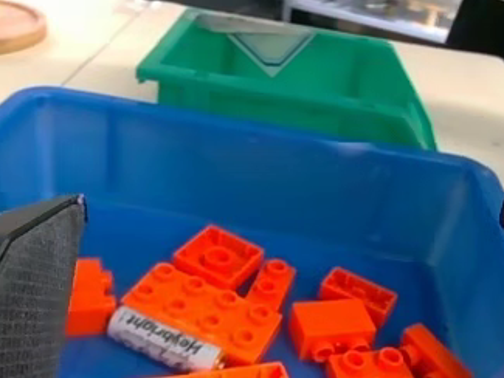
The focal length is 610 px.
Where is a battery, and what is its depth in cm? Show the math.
Pixel: (137, 330)
Edge pixels: (110, 319), (219, 368)
Span in pixels = sqrt((219 - 110)**2 + (368 - 319)**2) = 120 px
Physical span ~ 4.7 cm
Distance = focal length * physical span / span in pixels = 610 * 4.7 / 120 = 23.9 cm
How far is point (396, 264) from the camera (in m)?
0.310
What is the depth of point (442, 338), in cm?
26.6
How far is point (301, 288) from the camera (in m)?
0.288
